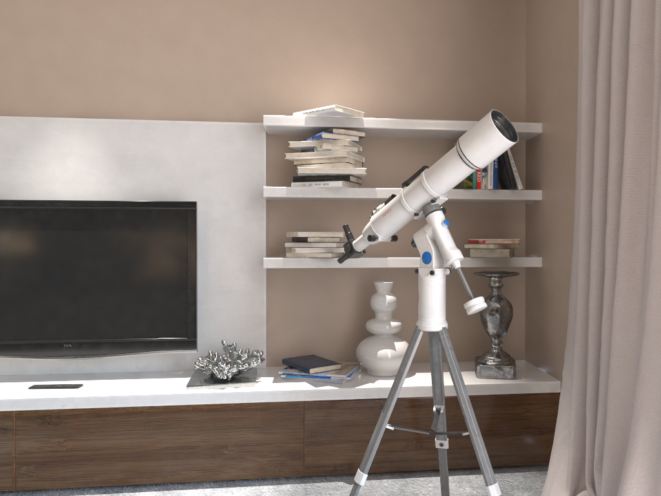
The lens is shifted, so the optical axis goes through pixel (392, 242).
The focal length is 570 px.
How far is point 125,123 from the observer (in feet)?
8.84

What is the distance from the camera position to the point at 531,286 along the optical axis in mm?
2904

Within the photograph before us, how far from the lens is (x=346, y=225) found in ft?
6.91

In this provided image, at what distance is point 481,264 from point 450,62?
1062 millimetres

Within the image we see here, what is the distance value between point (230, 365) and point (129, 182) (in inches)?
39.3

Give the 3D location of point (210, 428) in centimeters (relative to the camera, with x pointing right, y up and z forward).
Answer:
(-76, -77, 236)

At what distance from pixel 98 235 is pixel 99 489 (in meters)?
1.07

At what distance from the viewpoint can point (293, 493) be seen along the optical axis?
228 centimetres

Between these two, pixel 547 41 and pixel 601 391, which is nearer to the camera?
pixel 601 391

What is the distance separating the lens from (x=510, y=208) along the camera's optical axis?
2.98 metres

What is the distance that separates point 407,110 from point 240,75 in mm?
847

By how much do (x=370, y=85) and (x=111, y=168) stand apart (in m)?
1.31

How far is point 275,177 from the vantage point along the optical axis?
283cm

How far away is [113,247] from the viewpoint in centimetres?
256

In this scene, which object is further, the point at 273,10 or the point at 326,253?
the point at 273,10

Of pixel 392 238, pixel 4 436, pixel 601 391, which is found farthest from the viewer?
pixel 4 436

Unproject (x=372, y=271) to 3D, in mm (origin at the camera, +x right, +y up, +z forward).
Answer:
(-103, -149, 2892)

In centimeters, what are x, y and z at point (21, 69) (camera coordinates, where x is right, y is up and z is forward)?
(-175, 81, 268)

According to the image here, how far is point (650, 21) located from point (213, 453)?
2245mm

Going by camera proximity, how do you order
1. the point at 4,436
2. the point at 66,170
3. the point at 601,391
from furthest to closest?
the point at 66,170 > the point at 4,436 > the point at 601,391

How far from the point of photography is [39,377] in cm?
260

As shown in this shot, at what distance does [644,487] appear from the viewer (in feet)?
4.59
